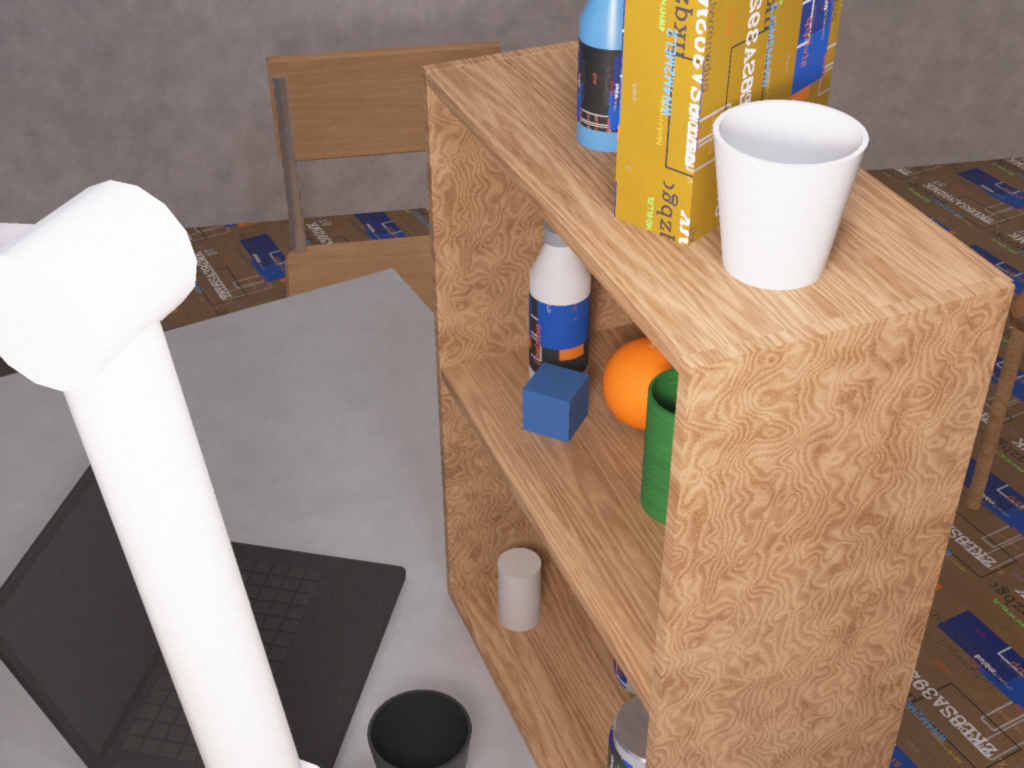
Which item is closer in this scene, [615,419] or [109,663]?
[615,419]

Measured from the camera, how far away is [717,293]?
774 mm

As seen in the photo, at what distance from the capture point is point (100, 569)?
1.25m

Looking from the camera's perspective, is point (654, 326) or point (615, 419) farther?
point (615, 419)

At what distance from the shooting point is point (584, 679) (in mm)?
1287

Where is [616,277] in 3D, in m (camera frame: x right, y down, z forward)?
(0.063, -0.064, 0.789)

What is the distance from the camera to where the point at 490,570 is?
4.557 ft

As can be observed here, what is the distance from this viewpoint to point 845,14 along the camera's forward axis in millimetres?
3496

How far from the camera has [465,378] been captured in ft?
3.94

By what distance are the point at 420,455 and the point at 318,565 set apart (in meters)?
0.22

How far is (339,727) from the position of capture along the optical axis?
1.24 m

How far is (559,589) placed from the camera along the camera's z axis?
54.57 inches

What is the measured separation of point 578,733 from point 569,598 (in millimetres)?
175

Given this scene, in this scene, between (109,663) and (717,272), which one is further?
(109,663)

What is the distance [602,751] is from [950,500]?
48.0 cm

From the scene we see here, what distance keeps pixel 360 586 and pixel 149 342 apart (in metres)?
0.74

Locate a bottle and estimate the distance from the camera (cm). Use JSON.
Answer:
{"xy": [558, 307], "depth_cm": 112.6}

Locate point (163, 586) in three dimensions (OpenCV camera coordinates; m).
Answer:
(-0.202, 0.117, 0.759)

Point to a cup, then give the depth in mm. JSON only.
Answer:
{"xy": [780, 199], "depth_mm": 731}
